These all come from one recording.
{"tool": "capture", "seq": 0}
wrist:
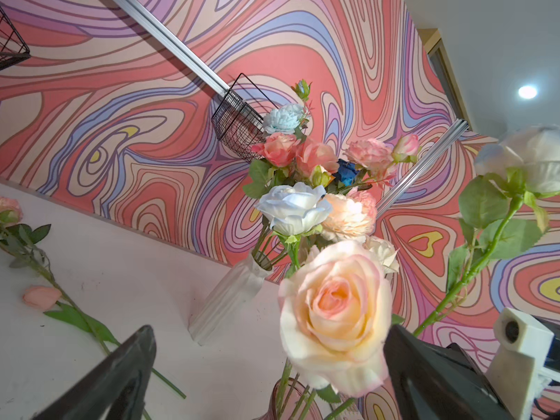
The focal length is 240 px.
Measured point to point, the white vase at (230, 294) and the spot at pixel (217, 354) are 16.4 centimetres apart.
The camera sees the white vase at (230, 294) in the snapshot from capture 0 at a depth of 51.2 centimetres.
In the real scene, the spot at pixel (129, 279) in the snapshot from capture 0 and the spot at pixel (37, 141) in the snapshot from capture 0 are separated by 35.8 centimetres, point to point.
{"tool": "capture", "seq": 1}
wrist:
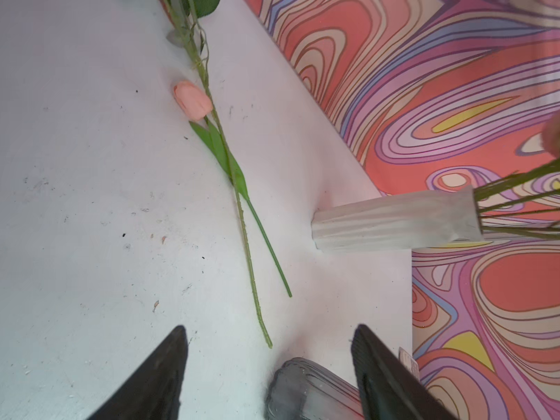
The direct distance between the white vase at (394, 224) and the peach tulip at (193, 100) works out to 31.6 centimetres.
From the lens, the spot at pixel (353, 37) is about 45.7 centimetres away.
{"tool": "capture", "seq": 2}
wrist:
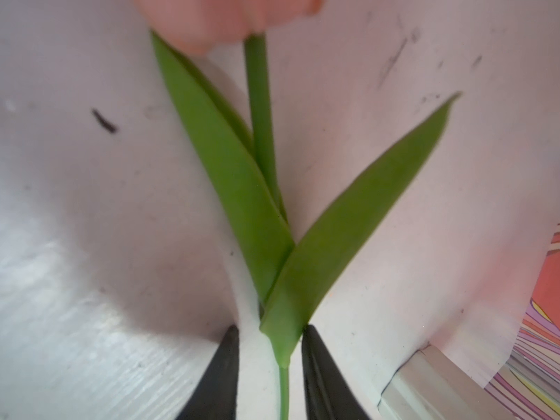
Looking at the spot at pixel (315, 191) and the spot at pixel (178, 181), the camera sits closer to the spot at pixel (178, 181).
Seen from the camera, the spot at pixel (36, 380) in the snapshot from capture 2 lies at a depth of 6.4 centimetres.
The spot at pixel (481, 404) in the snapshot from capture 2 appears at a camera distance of 18.8 centimetres.
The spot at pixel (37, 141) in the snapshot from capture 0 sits 50.6 centimetres from the camera.
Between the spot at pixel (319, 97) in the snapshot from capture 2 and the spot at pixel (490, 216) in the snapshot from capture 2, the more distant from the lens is the spot at pixel (490, 216) in the snapshot from capture 2.
